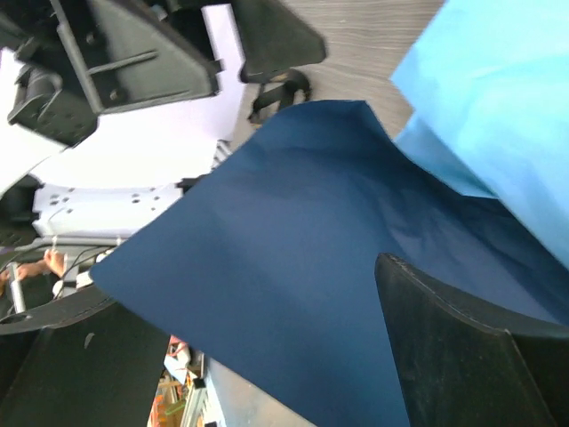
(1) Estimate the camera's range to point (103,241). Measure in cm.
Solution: 74.7 cm
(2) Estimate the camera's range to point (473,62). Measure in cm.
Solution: 24.0 cm
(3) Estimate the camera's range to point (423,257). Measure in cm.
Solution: 24.4 cm
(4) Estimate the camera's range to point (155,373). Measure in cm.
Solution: 11.5 cm
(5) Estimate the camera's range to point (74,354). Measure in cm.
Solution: 7.1 cm
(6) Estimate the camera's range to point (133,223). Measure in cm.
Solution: 50.4 cm
